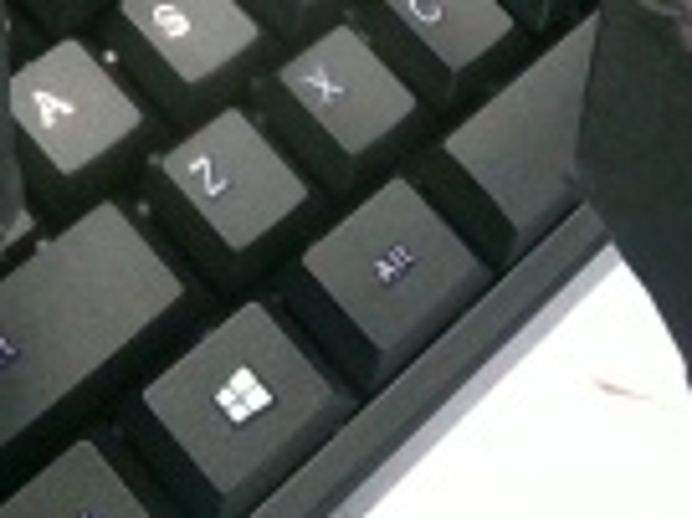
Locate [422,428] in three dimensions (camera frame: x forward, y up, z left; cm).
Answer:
(14.6, -2.1, -0.9)

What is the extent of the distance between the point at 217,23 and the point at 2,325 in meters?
0.045

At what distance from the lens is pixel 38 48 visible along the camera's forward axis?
133 mm

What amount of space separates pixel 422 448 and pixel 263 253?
34 millimetres

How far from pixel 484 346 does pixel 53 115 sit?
0.058 m

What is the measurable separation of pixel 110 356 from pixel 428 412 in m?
0.038

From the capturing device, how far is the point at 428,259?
134 millimetres

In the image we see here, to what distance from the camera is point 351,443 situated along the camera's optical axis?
5.09 inches

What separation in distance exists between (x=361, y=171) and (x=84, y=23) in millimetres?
39

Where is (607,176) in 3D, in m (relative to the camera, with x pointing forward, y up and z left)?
(0.109, 0.008, -0.024)

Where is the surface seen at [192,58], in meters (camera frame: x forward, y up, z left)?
(0.133, 0.024, 0.019)

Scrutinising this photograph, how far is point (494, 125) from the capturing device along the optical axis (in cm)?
14.1

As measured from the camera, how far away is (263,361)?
126 mm

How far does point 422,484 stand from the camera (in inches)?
5.67

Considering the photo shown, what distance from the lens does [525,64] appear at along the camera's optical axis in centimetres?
15.0

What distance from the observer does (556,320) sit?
15.6 cm

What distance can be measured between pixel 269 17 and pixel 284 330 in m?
0.041

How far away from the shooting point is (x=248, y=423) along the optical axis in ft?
0.404
